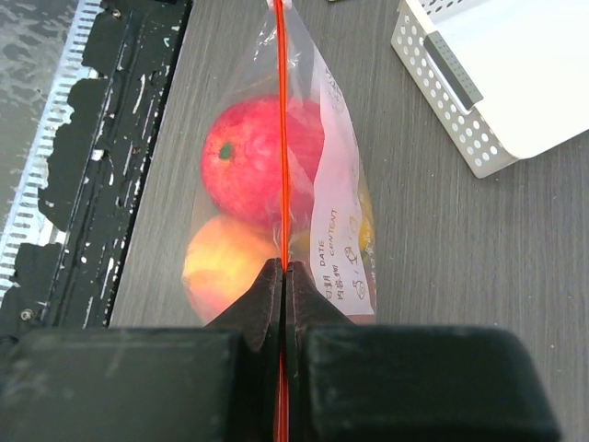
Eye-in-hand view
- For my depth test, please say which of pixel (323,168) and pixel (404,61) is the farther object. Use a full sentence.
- Between pixel (404,61) and pixel (323,168), the one that lies farther from the camera is pixel (404,61).
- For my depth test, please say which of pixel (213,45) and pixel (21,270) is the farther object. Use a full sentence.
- Between pixel (21,270) and pixel (213,45), the one that lies farther from the camera is pixel (213,45).
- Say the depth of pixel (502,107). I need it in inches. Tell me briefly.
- The depth at pixel (502,107) is 15.9 inches.
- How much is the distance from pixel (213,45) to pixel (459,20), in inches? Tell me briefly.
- The 3D distance between pixel (213,45) and pixel (459,20) comes to 11.6 inches.
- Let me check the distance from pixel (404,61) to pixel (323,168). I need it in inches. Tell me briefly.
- The straight-line distance between pixel (404,61) and pixel (323,168) is 12.1 inches.
